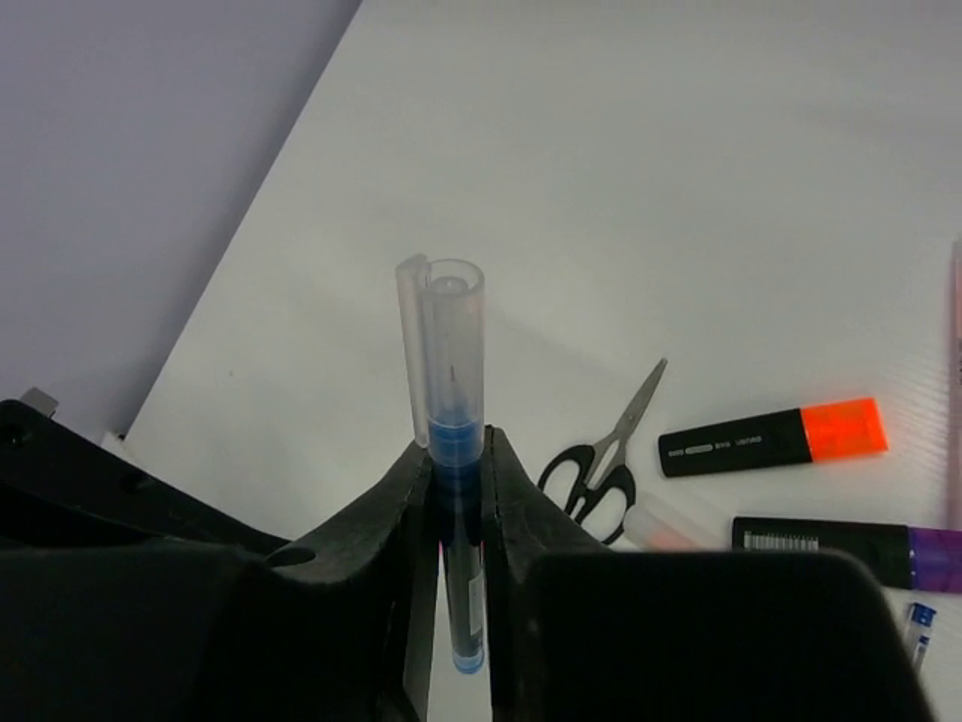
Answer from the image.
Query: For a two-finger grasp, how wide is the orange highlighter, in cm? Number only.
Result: 2.6
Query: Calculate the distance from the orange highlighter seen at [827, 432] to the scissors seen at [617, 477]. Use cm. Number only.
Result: 10.9
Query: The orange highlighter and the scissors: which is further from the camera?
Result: scissors
